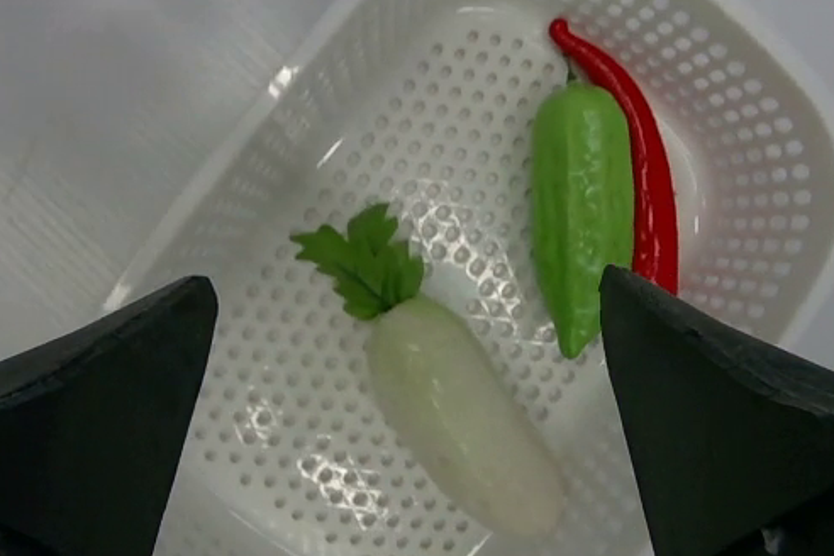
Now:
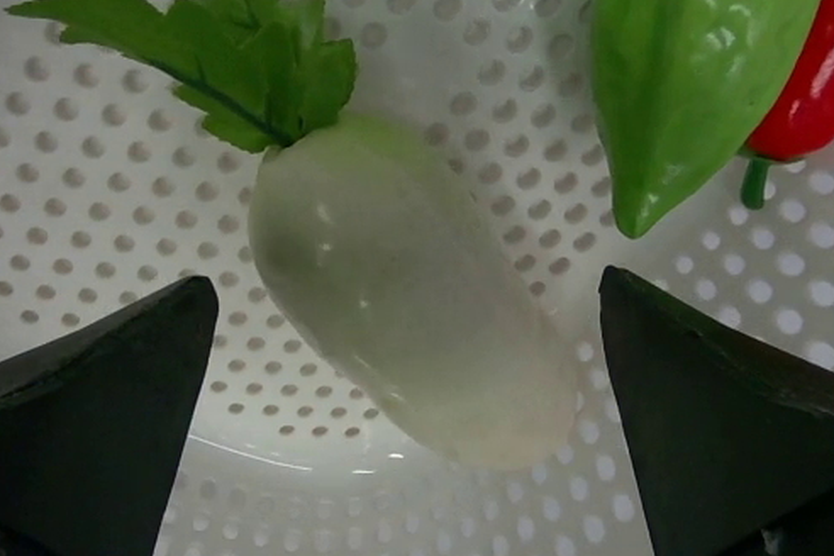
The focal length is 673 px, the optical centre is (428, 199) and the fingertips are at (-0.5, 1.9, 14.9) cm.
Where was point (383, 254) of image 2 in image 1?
[442, 362]
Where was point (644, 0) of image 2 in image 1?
[552, 235]
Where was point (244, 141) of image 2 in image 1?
[367, 311]
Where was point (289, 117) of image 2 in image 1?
[391, 293]
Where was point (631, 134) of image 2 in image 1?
[559, 298]
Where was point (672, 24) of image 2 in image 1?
[564, 242]
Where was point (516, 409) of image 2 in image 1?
[522, 477]
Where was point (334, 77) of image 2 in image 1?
[415, 270]
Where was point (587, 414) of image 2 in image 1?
[570, 506]
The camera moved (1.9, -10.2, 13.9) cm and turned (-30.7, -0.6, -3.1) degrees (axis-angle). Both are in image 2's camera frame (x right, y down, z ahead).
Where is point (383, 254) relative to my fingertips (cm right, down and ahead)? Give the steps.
Match in image 1: (442, 362)
Lens distortion: small
With the camera's turn undone = (442, 362) rotated by (30.7, 0.6, 3.1) degrees = (451, -7)
Shift in y = -7 - 254 = -261 px
Pixels from centre = -7 - 199 = -206 px
Depth = (focal length * move down - pixels from centre * move ahead) / shift = (673 * (-10.2) - (-206) * 13.9) / (-261) = (-6864.6 - (-2863.4)) / (-261) = -4001.2 / (-261) = 15.3 cm
Right of the camera = (x - centre x) * depth / focal length = (383 - 428) * 15.3 / 673 = -1.0 cm
Down from the camera = (y - centre y) * depth / focal length = (254 - 199) * 15.3 / 673 = 1.3 cm
From the fingertips = (right, down, depth) - fingertips = (-1.0, 1.3, 15.3) - (-0.5, 1.9, 14.9) = (-0.5, -0.6, 0.4) cm
Is that point where the fingertips would close? maybe
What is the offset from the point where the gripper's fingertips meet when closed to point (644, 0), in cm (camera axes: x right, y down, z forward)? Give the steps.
Match in image 1: (552, 235)
Lens distortion: small
With the camera's turn undone = (552, 235) rotated by (30.7, 0.6, 3.1) degrees = (584, -145)
Shift in y = -145 - 0 = -145 px
Pixels from centre = -145 - 199 = -344 px
Depth = (focal length * move down - pixels from centre * move ahead) / shift = (673 * (-10.2) - (-344) * 13.9) / (-145) = (-6864.6 - (-4781.6)) / (-145) = -2083 / (-145) = 14.4 cm
Right of the camera = (x - centre x) * depth / focal length = (644 - 428) * 14.4 / 673 = 4.6 cm
Down from the camera = (y - centre y) * depth / focal length = (0 - 199) * 14.4 / 673 = -4.3 cm
From the fingertips = (right, down, depth) - fingertips = (4.6, -4.3, 14.4) - (-0.5, 1.9, 14.9) = (5.1, -6.2, -0.5) cm
Is that point where the fingertips would close? no
